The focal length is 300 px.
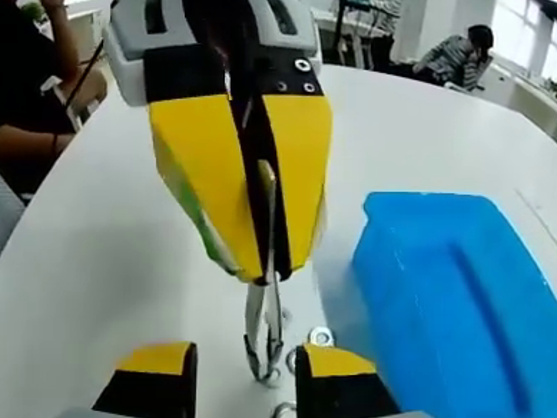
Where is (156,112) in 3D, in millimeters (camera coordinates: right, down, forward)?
(-29, -24, 67)

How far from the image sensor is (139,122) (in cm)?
32.8

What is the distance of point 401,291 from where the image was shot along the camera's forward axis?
0.141 meters

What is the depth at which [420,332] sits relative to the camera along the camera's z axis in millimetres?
121

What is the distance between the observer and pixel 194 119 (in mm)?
69

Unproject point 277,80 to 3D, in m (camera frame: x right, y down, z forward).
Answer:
(0.000, -0.038, 0.084)

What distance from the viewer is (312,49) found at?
0.310 feet

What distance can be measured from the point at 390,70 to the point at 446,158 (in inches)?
78.57

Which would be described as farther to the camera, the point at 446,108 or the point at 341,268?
the point at 446,108

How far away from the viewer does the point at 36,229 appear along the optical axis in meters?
0.184

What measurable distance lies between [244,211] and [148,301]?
12.8 cm

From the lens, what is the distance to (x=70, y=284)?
158mm

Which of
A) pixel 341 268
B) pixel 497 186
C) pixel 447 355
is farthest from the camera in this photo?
pixel 497 186

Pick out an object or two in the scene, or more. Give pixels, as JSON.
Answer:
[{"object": "tweezers", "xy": [259, 325]}]

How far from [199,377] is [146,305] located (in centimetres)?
5.4

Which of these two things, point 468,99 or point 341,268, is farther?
point 468,99

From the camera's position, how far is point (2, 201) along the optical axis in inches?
7.02

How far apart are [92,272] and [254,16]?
17.6 centimetres
